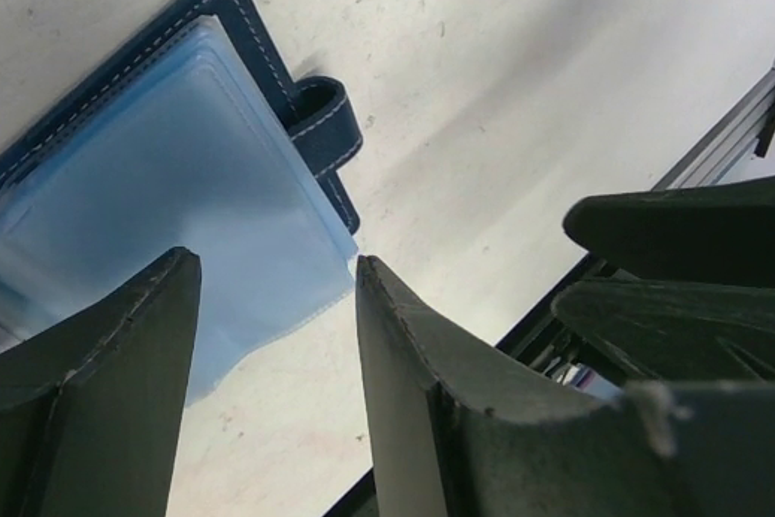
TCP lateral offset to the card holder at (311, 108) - 9mm to the right
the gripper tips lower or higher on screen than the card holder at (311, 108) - lower
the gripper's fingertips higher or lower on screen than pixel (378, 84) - lower
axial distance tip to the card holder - 46mm
